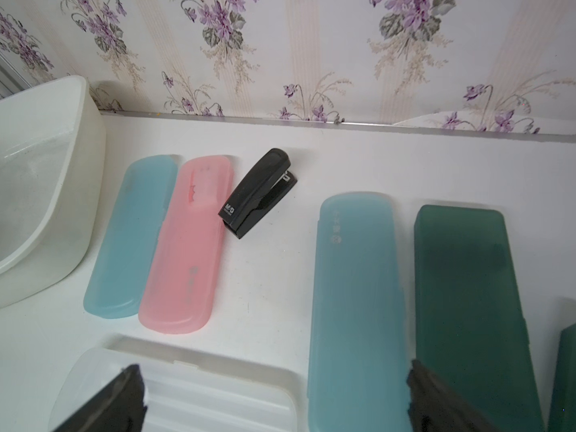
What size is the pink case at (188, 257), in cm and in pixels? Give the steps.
Physical size: about 21.8 cm
Edge pixels: (168, 333), (217, 156)
Apparent size = sqrt((217 - 168)^2 + (333 - 156)^2) = 184 px
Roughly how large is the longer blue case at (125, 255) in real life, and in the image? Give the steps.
Physical size: about 21.8 cm
Edge pixels: (106, 318), (156, 156)
Apparent size = sqrt((156 - 106)^2 + (318 - 156)^2) = 170 px
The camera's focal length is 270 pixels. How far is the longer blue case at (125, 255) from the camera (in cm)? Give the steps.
Depth = focal length * physical size / apparent size = 270 * 21.8 / 170 = 34.6 cm
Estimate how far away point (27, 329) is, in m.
0.309
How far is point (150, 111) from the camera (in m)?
0.525
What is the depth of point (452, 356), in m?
0.201
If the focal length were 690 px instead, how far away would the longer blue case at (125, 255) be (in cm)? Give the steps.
Depth = focal length * physical size / apparent size = 690 * 21.8 / 170 = 88.5 cm
